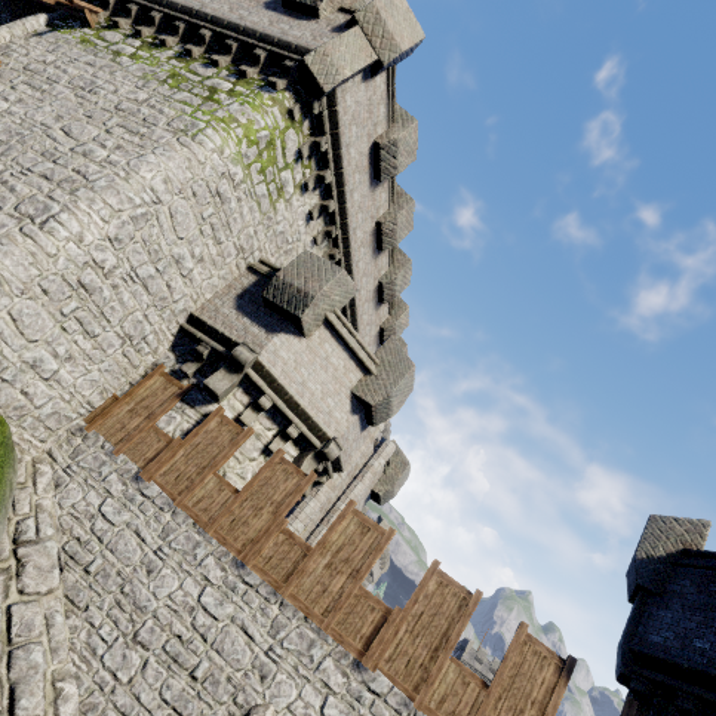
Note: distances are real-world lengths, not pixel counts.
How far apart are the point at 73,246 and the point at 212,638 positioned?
773cm

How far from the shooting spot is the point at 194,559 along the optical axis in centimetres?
957

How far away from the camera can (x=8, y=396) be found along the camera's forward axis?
389 inches

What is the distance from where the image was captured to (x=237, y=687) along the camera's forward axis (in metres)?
8.27

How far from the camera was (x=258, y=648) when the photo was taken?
8582mm

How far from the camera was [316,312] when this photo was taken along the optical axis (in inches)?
486

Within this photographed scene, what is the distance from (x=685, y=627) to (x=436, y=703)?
5415mm

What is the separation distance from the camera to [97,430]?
37.4 ft

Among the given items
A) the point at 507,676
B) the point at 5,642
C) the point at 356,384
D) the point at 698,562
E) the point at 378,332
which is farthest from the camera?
the point at 378,332

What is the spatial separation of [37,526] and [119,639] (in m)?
2.94

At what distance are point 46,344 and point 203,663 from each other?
6775mm

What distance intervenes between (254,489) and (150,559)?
2.28m

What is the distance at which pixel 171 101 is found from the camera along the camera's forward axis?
38.6ft

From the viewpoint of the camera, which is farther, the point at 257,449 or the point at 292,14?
the point at 292,14

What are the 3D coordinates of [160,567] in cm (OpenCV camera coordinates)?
(-379, 408, 953)

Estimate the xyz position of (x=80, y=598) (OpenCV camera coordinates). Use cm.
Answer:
(-516, 453, 932)

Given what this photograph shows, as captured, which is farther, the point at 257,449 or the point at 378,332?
the point at 378,332

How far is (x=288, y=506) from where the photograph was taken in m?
9.99

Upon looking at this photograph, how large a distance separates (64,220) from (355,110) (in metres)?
7.97

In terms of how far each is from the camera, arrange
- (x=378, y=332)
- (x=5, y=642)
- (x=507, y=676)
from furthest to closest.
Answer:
(x=378, y=332) → (x=5, y=642) → (x=507, y=676)

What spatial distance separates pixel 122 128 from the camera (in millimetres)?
11137

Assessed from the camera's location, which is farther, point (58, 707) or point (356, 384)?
point (356, 384)

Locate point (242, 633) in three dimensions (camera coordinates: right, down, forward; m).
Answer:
(-2.06, 5.02, 8.74)
